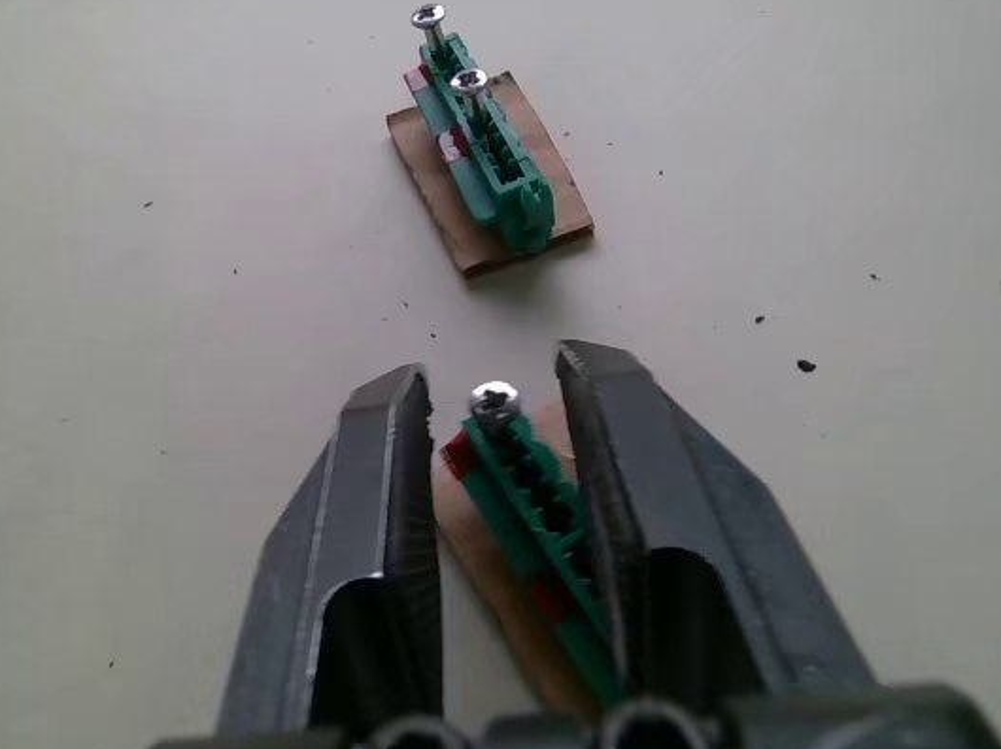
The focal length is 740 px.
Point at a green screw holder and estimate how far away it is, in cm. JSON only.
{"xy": [505, 189], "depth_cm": 12.2}
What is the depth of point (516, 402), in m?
0.10
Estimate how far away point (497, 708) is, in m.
0.10
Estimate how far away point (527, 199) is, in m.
0.12
